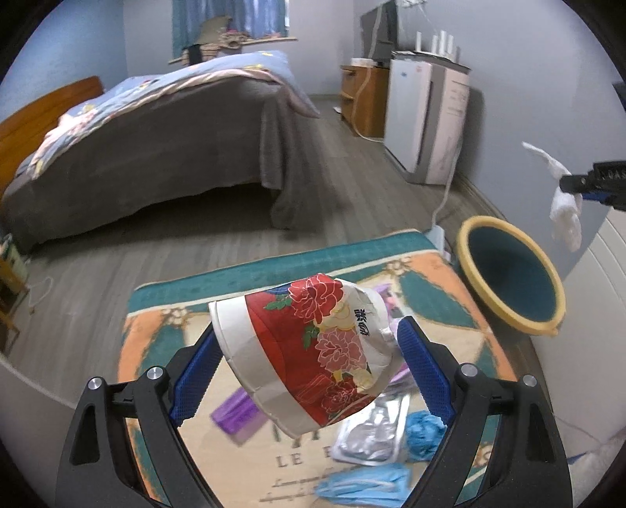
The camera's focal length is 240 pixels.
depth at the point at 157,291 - 12.2 inches
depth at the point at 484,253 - 16.7 inches
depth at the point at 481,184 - 32.5 inches
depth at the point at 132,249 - 28.4 inches
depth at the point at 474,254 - 16.7 inches
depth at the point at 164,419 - 1.8 inches
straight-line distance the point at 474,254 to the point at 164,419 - 21.2 inches
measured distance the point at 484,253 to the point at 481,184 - 24.6 inches
